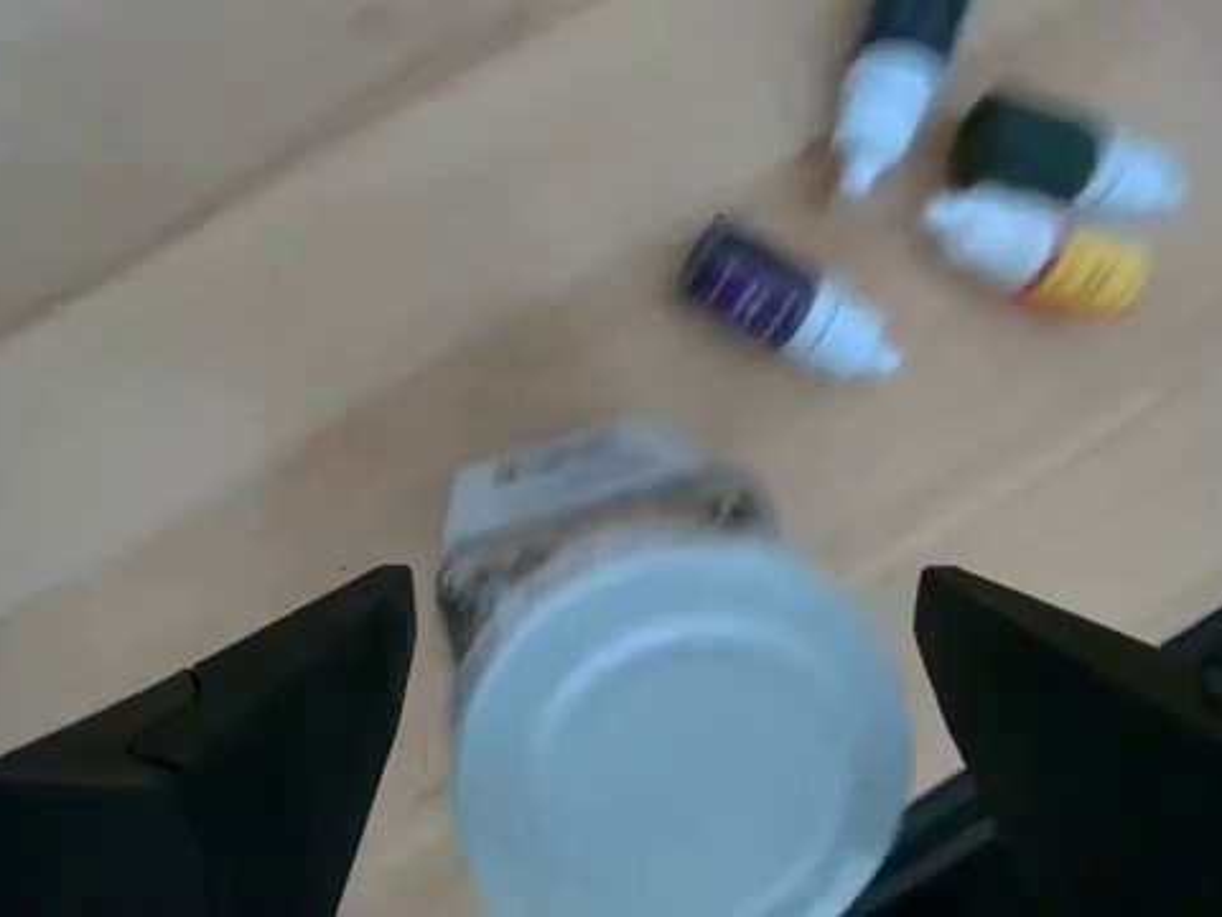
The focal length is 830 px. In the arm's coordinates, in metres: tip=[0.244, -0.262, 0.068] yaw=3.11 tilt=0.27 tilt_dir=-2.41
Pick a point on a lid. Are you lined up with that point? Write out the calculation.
Lid: at (678, 727)
Where the gripper would land: (673, 610)
Gap right in the image ≈ -0.008 m
Gap up in the image ≈ -0.002 m
Image right, in the arm's axes = (cos(yaw), sin(yaw)) = (cos(3.11), sin(3.11)) = (-1.000, 0.032)
Image up, in the arm's axes = (-sin(yaw), cos(yaw)) = (-0.032, -1.000)
Move = gap right × image right + gap up × image up = -0.008 × (-1.000, 0.032) + (-0.002) × (-0.032, -1.000) = (0.008, 0.002) m
New position = tip + move = (0.244, -0.262) + (0.008, 0.002) = (0.252, -0.260) m
Length of the move = √(0.008² + 0.002²) = 0.008 m
Lined up (within 0.02 m)? 0.008 < 0.02, so yes
